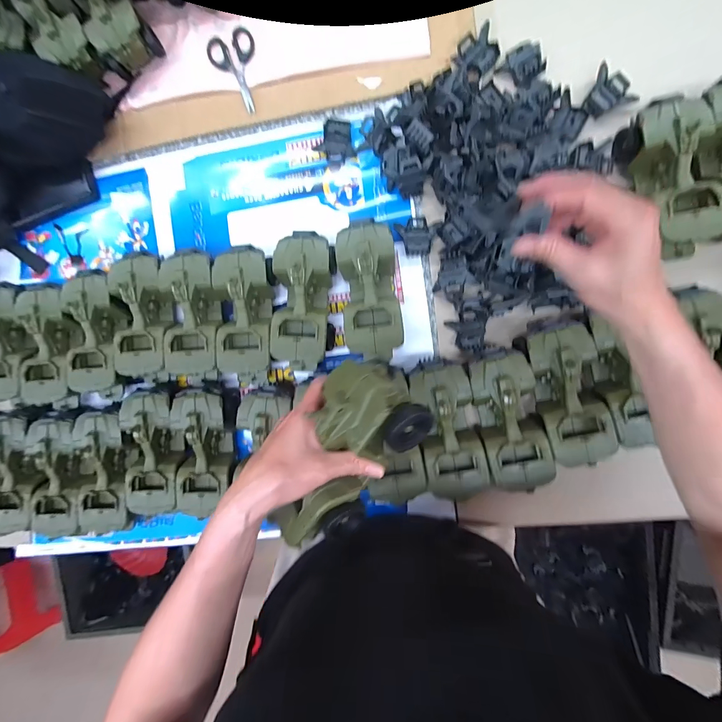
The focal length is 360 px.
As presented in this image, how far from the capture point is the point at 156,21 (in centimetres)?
56.9

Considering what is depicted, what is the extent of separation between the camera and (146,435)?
510 mm

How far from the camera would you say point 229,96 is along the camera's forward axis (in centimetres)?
55.8

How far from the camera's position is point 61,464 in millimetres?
533

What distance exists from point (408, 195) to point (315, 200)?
5.70 inches

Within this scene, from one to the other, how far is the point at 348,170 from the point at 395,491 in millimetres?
474

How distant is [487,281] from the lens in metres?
0.499

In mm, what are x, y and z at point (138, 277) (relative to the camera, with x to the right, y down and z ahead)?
(-318, -119, 511)

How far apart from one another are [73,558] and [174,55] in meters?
1.298

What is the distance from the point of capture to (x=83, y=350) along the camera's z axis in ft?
1.695

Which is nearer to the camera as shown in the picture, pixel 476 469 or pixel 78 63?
pixel 476 469

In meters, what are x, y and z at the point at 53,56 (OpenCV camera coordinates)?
(-0.449, -0.445, 0.522)

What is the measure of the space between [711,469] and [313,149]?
0.599 meters

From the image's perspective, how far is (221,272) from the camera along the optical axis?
50.6 cm

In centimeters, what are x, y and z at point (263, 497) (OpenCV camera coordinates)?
(-7.5, 10.5, 27.6)

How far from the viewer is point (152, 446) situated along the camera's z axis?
518 millimetres

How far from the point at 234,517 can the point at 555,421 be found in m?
0.390

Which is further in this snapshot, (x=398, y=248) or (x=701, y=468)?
(x=398, y=248)

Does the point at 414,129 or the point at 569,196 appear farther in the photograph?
the point at 414,129

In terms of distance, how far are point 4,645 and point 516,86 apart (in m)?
2.035

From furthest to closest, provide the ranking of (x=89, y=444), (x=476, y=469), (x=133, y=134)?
(x=133, y=134), (x=89, y=444), (x=476, y=469)

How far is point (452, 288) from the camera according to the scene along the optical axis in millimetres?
506

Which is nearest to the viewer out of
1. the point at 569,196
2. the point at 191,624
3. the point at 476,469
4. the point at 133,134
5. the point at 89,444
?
the point at 569,196
